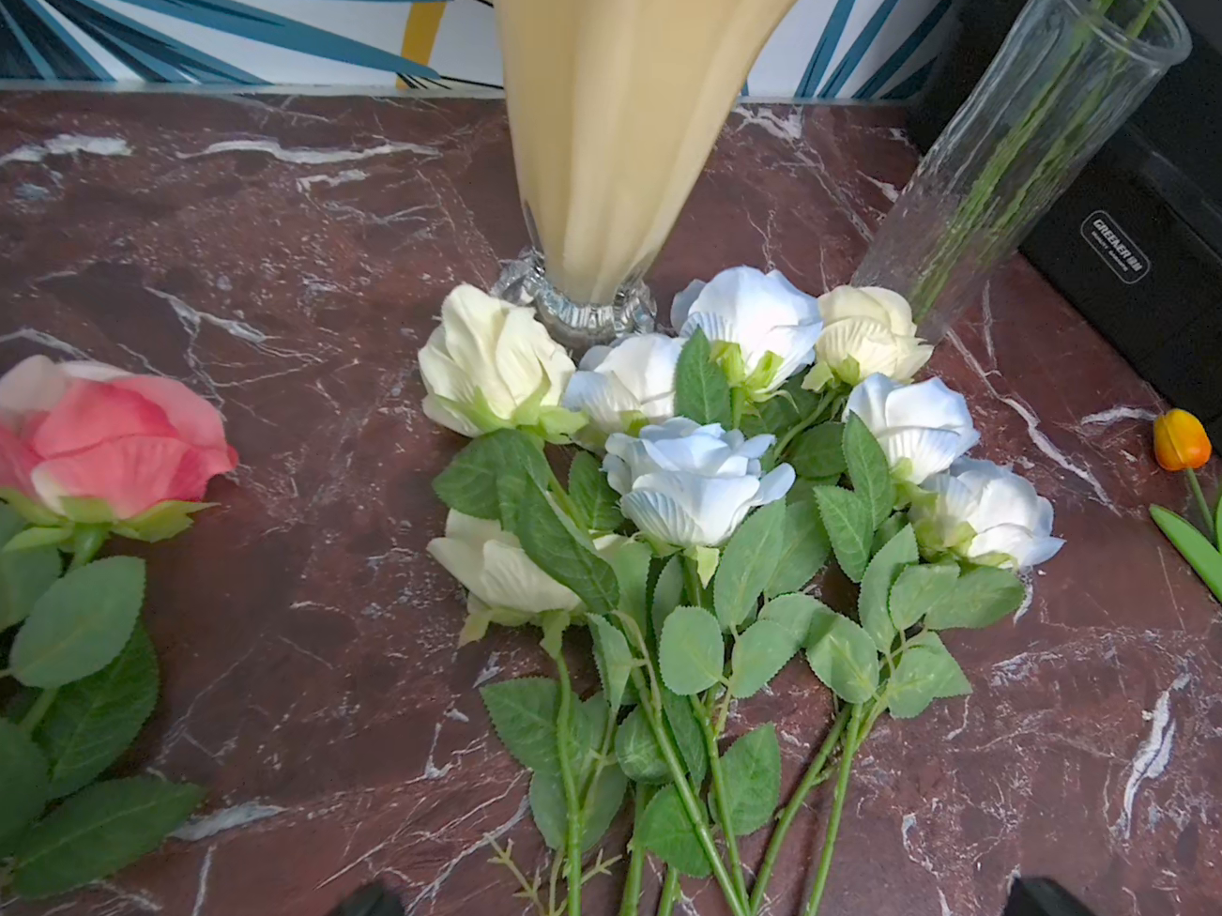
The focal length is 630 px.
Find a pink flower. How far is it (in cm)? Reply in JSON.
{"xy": [83, 427], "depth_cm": 22.9}
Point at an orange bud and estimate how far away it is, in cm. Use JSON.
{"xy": [1184, 447], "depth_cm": 47.7}
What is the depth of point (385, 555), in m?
0.290
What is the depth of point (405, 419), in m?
0.317
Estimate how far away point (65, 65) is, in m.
0.345
